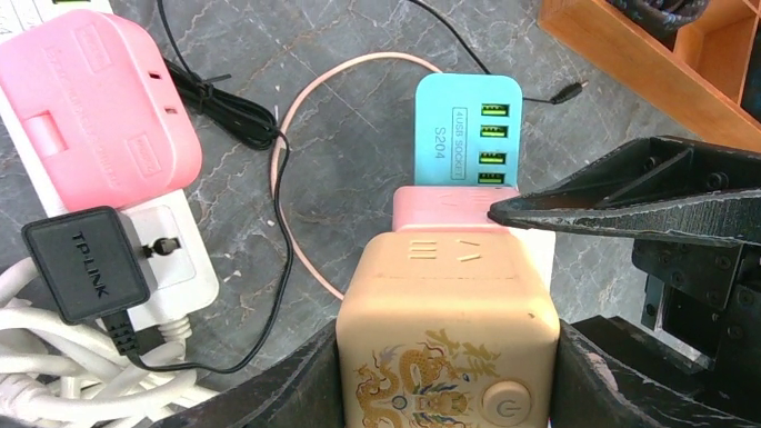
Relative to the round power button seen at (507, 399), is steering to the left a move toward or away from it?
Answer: away from
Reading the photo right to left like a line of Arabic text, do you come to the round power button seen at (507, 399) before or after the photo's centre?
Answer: before
